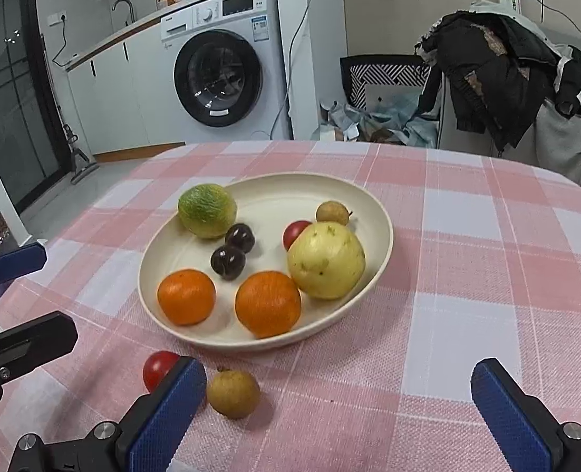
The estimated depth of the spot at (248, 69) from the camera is 119.7 cm.
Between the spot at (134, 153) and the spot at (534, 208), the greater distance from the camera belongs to the spot at (134, 153).
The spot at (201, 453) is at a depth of 13.7 cm.
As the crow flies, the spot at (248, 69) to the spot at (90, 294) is 118.8 cm.
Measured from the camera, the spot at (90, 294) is 25.9 cm away.
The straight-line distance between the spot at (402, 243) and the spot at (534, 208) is 15.7 cm.
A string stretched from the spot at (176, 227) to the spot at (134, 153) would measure 194.4 cm.
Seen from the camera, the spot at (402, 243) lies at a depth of 24.1 cm.
